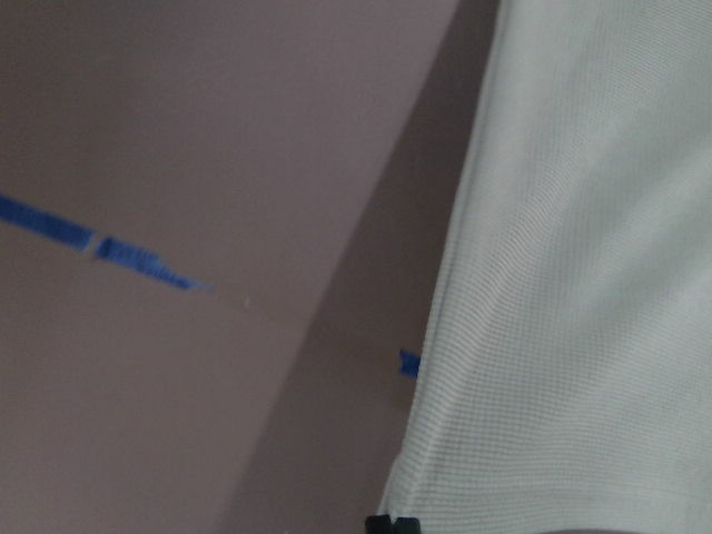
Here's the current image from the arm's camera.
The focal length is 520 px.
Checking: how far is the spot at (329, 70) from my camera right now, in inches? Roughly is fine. 9 in.
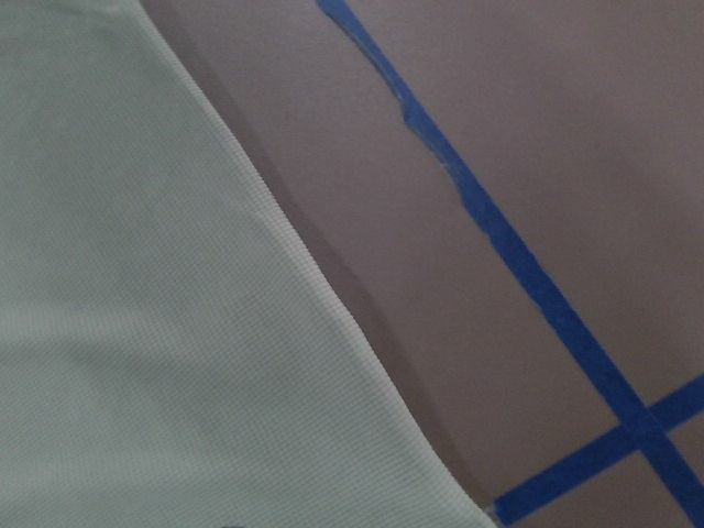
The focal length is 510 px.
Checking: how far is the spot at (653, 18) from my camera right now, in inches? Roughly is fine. 7 in.
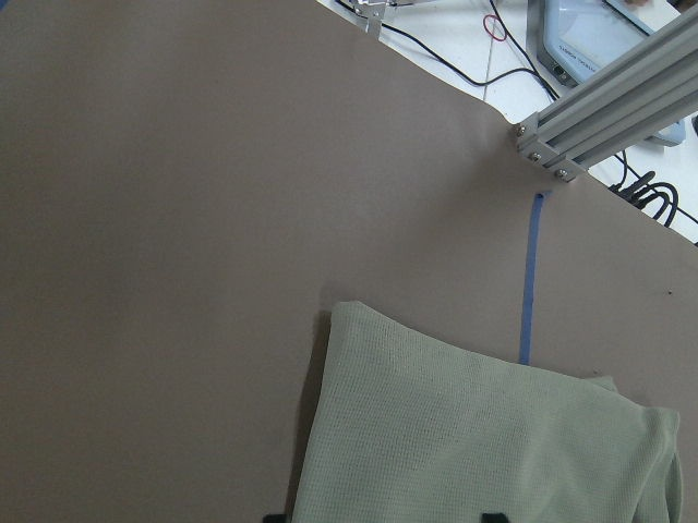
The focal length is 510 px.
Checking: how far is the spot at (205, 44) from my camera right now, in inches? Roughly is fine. 13 in.
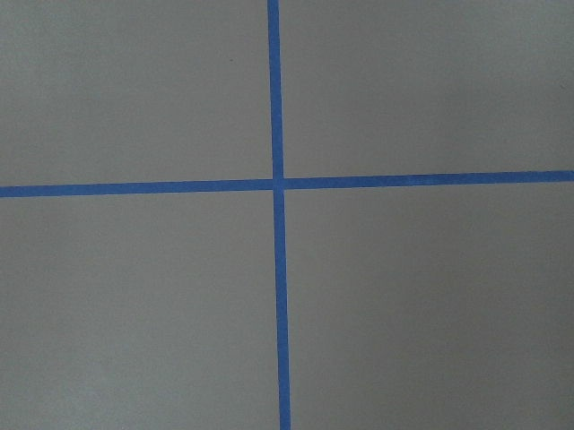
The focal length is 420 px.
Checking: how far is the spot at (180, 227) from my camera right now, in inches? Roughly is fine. 15 in.
